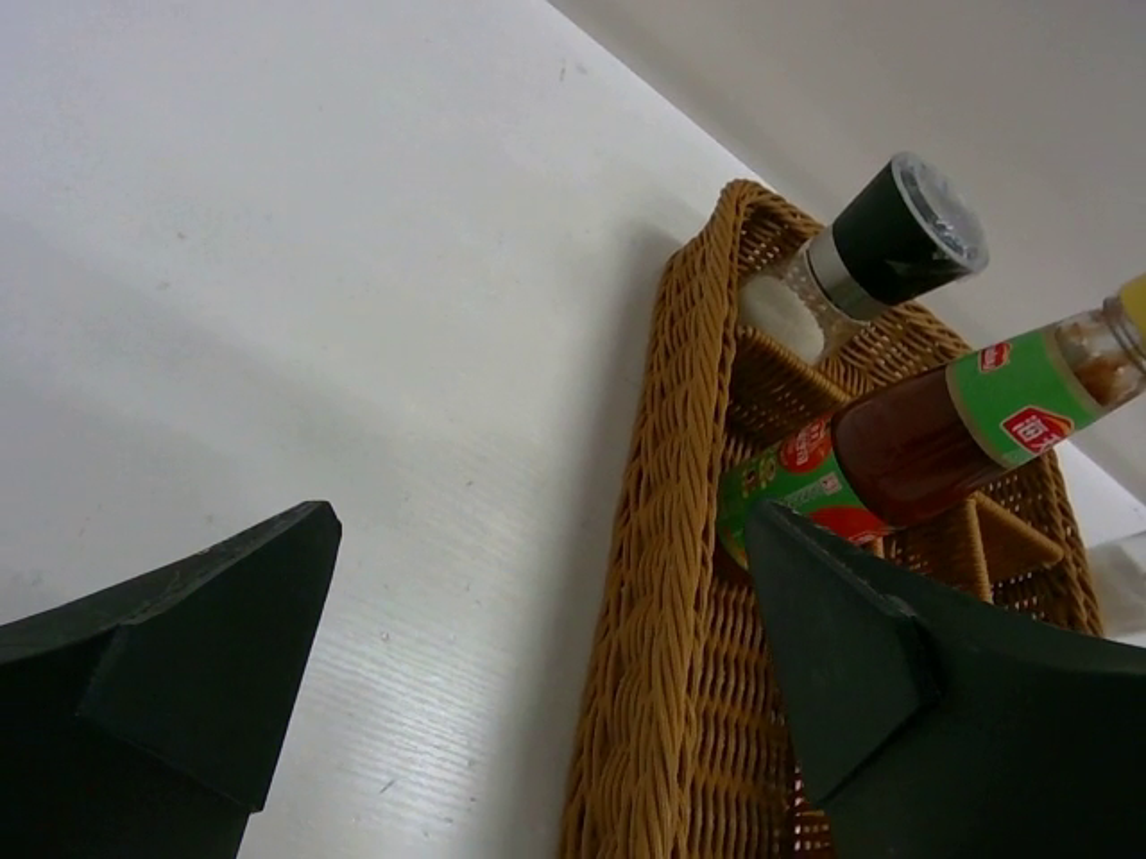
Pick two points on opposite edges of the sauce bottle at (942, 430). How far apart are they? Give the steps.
Real span ≈ 4.4 cm
Edges: (919, 376), (969, 493)
Span in pixels = sqrt((969 - 919)^2 + (493 - 376)^2) = 127 px
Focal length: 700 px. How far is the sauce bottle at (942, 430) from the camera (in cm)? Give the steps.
Distance from the camera = focal length * real span / span in pixels = 700 * 4.4 / 127 = 24.3 cm
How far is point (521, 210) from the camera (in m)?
0.366
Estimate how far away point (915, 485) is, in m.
0.244
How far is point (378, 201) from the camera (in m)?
0.316
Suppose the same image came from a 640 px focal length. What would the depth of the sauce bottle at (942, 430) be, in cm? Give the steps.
Distance from the camera = focal length * real span / span in pixels = 640 * 4.4 / 127 = 22.2 cm
